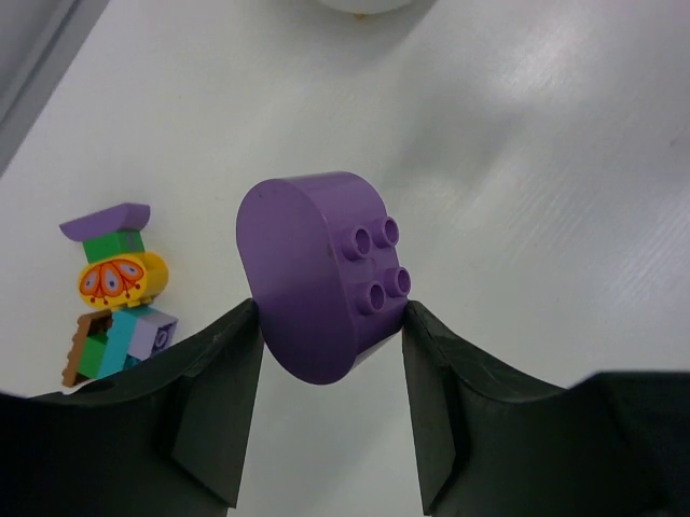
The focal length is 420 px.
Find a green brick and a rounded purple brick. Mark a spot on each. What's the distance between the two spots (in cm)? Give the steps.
Green brick: pixel (115, 242), depth ≈ 33.6 cm
Rounded purple brick: pixel (317, 236), depth ≈ 11.7 cm
Offset across the image ≈ 17.8 cm
Depth offset = 33.6 - 11.7 = 21.9 cm
Total distance = √(offset across the image² + depth offset²) = √(17.8² + 21.9²) = 28.2 cm
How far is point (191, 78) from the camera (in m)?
0.352
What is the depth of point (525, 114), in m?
0.316
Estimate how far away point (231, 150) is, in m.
0.350
